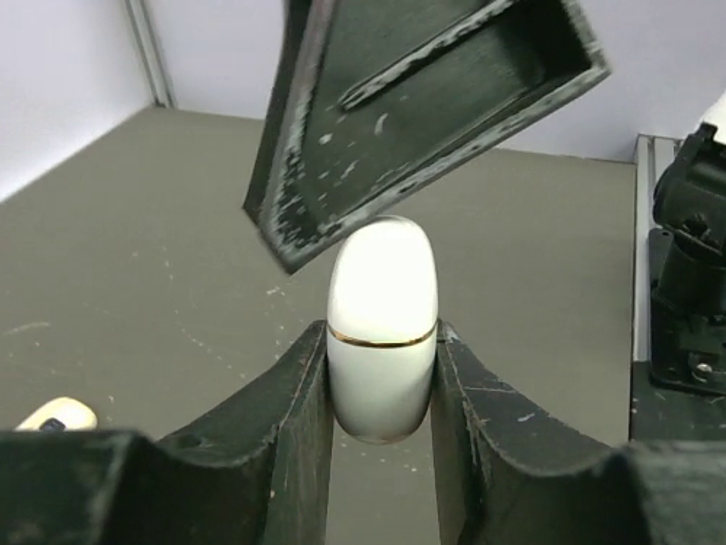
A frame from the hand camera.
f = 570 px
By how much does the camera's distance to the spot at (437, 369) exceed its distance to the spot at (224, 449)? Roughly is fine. It's 5 centimeters farther away.
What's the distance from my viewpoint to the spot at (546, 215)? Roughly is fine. 60 centimeters from the camera.
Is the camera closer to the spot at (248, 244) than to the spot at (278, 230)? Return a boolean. false
